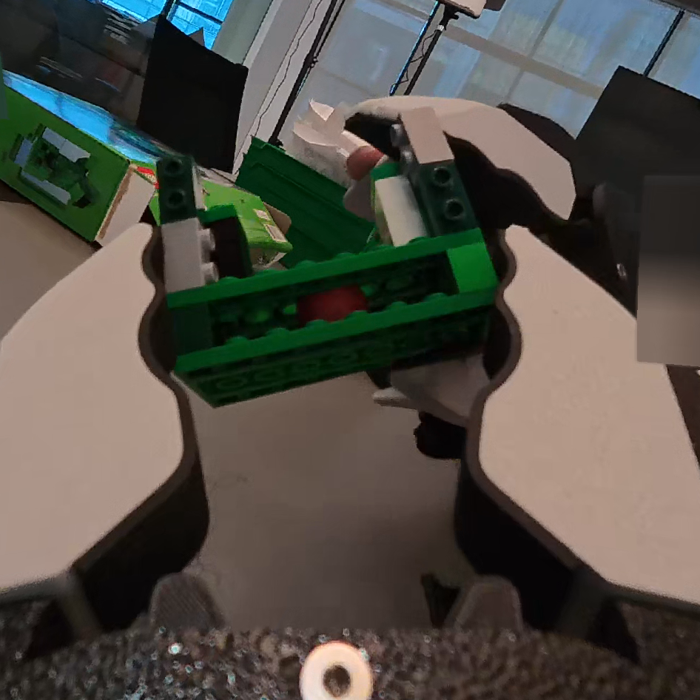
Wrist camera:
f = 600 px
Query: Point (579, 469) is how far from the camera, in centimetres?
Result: Around 7.6 centimetres
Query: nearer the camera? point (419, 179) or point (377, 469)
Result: Point (419, 179)
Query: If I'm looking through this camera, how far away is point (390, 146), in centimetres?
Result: Around 14.2 centimetres
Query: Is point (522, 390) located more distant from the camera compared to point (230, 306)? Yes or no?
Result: No
